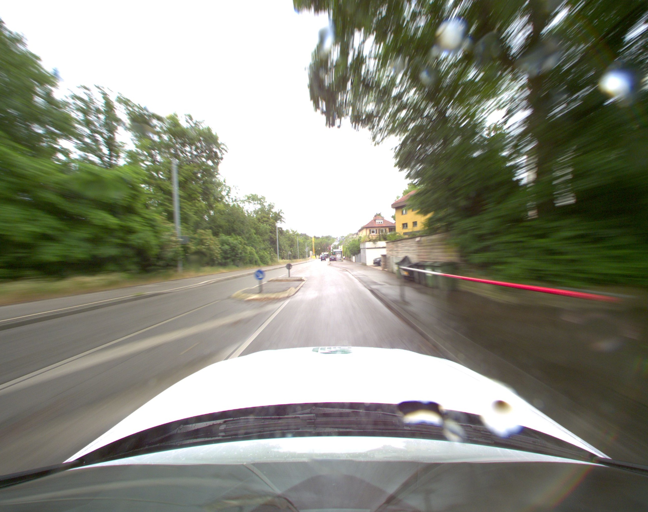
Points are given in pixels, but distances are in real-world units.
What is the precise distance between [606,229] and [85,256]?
701 inches

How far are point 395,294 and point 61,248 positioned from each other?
13789 mm

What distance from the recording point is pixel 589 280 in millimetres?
5225

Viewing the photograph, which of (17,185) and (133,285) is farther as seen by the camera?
(133,285)

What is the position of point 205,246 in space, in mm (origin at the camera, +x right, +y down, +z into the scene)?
(-11832, -723, 23367)

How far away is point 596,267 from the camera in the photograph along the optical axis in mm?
4974

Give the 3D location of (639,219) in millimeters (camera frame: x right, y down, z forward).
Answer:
(6492, -726, 5056)

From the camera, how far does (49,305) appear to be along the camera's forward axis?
7.35m

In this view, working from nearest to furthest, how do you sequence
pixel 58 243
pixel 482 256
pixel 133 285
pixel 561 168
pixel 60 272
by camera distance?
pixel 561 168, pixel 482 256, pixel 58 243, pixel 60 272, pixel 133 285

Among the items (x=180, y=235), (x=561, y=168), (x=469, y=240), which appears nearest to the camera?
(x=561, y=168)

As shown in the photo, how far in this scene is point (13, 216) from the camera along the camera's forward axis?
8.97m

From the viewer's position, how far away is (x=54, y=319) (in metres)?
6.17

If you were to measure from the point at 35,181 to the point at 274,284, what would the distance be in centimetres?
1122

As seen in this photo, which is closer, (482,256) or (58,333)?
(58,333)

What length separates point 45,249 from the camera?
9.82 meters

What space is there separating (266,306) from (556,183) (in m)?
7.74

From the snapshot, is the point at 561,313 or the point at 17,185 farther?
the point at 17,185

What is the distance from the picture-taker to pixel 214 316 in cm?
623

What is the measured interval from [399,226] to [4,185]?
43.2 meters

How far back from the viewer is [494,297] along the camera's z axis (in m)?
6.95

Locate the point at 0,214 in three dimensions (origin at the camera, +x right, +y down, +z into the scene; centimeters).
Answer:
(-1199, -145, 886)

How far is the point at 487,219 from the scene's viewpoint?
22.2 feet

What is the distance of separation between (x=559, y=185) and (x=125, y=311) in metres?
11.3
